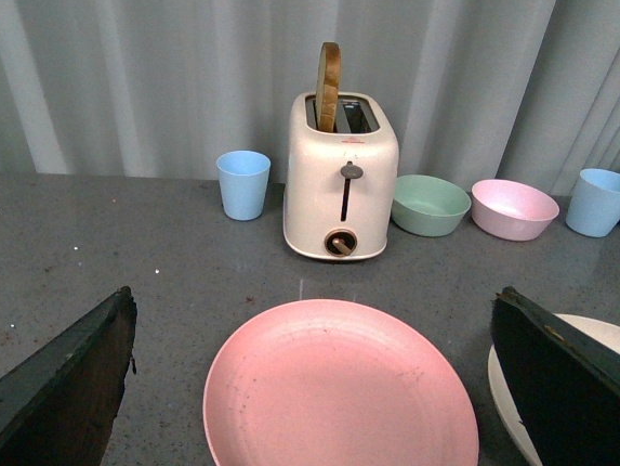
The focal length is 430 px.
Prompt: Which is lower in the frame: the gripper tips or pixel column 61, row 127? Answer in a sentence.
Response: The gripper tips are lower in the frame.

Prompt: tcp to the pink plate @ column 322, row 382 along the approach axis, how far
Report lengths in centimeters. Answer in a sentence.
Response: The forward distance from the fingertips along the tool axis to the pink plate @ column 322, row 382 is 20.1 centimeters.

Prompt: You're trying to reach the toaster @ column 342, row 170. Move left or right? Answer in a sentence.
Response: In the photo, the toaster @ column 342, row 170 is found to the right of the gripper.

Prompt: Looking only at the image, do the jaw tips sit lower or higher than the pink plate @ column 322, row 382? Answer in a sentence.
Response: In the image, the jaw tips appear higher than the pink plate @ column 322, row 382.

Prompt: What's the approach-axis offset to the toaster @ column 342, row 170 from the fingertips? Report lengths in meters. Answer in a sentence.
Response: Projected onto the approach axis, the distance from the fingertips to the toaster @ column 342, row 170 comes to 0.356 meters.

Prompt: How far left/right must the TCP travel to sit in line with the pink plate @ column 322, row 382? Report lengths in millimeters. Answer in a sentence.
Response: In the left-right direction, the pink plate @ column 322, row 382 is displaced from the claw by 39 millimeters to the right.

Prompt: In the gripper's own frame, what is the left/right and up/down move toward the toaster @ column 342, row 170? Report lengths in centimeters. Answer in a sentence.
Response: In the end effector's frame, pointing the fingers straight at the toaster @ column 342, row 170 calls for a shift of 6.7 centimeters to the right and 12.8 centimeters down.

